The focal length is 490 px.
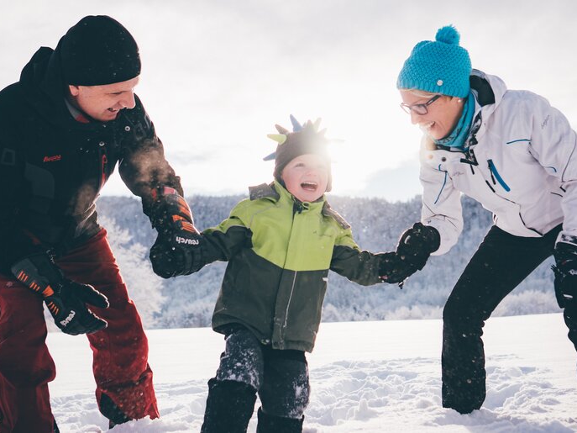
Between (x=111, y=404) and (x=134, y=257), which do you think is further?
(x=134, y=257)

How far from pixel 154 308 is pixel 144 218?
32.5 feet

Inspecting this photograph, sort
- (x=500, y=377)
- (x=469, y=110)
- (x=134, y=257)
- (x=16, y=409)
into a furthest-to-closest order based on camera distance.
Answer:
(x=134, y=257) → (x=500, y=377) → (x=469, y=110) → (x=16, y=409)

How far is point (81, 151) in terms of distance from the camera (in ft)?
7.65

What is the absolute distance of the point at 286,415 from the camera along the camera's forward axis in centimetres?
208

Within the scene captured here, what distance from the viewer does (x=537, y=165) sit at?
2.48 metres

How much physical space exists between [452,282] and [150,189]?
21561mm

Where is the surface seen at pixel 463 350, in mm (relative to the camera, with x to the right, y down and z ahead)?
(954, 729, 2679)

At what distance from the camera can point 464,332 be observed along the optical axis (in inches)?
106

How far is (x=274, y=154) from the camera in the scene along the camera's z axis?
2594 millimetres

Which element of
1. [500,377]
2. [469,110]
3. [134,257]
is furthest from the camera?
[134,257]

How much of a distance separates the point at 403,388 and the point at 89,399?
214cm

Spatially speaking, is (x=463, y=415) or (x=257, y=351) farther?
(x=463, y=415)

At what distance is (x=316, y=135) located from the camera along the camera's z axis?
2525mm

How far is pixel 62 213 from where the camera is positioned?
7.78 feet

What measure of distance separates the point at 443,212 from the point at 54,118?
81.9 inches

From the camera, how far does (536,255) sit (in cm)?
266

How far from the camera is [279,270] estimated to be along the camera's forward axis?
2.26 meters

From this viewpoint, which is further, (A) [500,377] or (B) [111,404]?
(A) [500,377]

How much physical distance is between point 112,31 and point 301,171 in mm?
1092

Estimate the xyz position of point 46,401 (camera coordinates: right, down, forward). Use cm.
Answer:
(-106, 81, 215)

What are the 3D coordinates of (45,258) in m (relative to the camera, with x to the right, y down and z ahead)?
(-1.04, 0.18, 2.11)

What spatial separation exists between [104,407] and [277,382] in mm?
978
